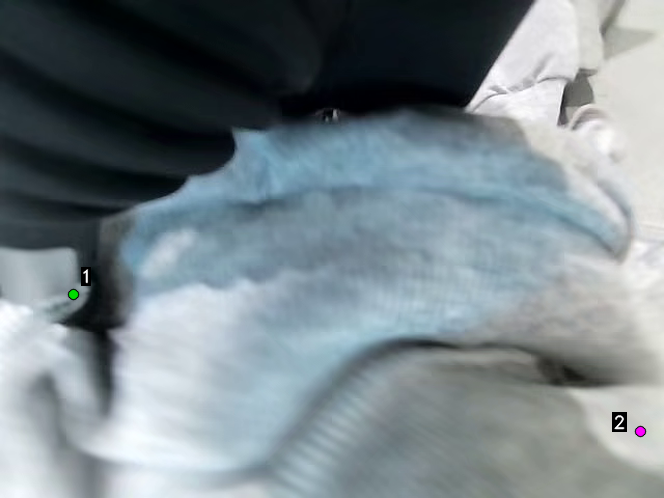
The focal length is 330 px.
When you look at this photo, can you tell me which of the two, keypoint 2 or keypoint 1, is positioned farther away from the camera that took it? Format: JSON {"estimate": "keypoint 1"}
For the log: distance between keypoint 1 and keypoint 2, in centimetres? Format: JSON {"estimate_cm": 20.3}
